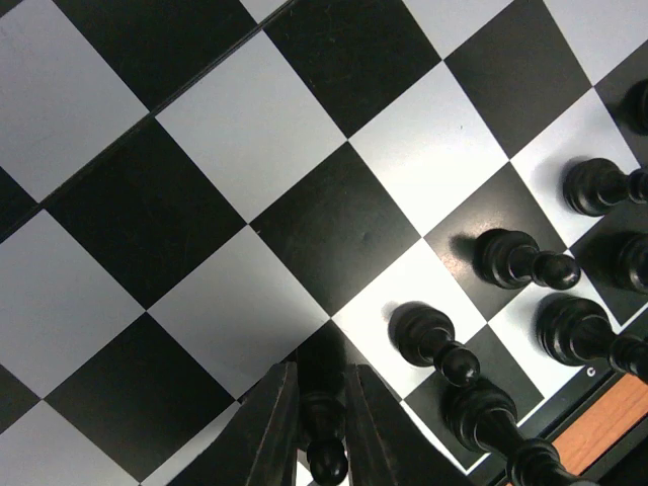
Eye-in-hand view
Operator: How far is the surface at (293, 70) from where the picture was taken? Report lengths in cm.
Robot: 9.2 centimeters
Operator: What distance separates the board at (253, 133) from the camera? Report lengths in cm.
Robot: 9.2 centimeters
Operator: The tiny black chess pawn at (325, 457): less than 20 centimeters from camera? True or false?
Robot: True
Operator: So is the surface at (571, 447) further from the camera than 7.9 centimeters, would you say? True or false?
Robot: True
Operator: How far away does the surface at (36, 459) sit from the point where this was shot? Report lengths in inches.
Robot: 3.7 inches
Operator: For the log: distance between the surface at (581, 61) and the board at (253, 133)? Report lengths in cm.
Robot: 9.0 centimeters
